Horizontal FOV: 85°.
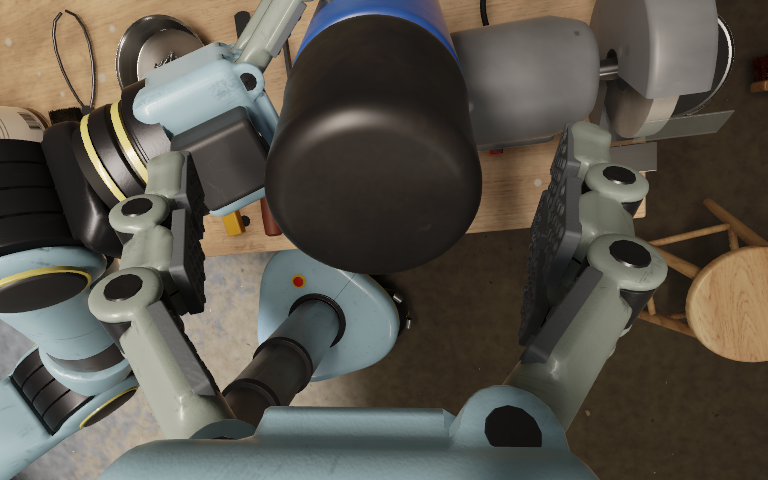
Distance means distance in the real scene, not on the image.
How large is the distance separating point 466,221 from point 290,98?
6.8cm

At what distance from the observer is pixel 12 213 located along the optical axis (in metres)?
0.18

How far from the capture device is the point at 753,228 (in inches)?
53.67

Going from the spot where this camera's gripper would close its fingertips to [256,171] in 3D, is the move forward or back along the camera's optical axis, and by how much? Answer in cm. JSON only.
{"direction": "forward", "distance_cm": 4.0}

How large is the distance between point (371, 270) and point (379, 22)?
3.39 inches

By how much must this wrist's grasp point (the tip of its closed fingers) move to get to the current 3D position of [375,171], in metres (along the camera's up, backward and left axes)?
(-0.002, 0.025, -0.001)

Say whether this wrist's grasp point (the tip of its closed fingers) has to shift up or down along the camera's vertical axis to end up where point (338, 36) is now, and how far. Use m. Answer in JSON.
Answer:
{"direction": "up", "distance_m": 0.048}

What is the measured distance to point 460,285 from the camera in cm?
155.8

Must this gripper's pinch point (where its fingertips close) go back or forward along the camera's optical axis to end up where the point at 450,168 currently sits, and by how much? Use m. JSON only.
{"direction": "back", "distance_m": 0.026}

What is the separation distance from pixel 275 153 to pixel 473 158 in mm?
57

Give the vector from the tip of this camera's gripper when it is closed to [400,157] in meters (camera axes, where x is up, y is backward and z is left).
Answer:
(0.001, 0.028, -0.008)

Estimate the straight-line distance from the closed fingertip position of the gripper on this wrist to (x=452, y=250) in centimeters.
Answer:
141.4

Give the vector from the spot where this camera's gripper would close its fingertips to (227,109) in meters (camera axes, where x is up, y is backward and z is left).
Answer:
(0.036, -0.041, 0.065)

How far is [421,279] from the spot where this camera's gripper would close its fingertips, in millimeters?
1449

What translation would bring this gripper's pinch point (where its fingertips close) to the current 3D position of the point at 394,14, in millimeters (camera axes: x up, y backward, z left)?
(62, -12, -8)

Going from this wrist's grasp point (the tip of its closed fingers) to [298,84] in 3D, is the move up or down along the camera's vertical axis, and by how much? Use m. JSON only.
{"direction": "up", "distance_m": 0.028}

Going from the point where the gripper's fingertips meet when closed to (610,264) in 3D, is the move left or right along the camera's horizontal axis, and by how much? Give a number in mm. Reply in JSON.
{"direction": "right", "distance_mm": 49}

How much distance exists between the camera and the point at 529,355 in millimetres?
70

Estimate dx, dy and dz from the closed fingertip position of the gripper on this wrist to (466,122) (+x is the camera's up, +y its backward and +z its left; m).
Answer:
(0.014, 0.016, -0.029)

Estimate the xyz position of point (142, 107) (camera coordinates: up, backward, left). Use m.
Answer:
(0.055, -0.175, 0.101)
